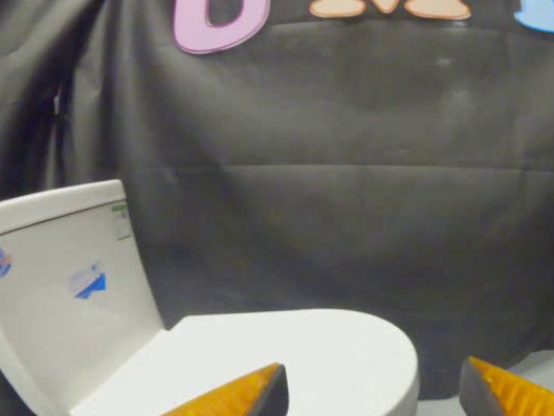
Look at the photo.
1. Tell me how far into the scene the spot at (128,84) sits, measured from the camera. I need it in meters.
roughly 0.821 m
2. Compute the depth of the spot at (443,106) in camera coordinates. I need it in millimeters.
roughly 619 mm
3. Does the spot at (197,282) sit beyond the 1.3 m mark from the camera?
nope
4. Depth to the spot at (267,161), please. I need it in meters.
roughly 0.738 m
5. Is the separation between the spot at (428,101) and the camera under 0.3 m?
nope
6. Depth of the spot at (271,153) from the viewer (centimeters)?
roughly 73.3 cm
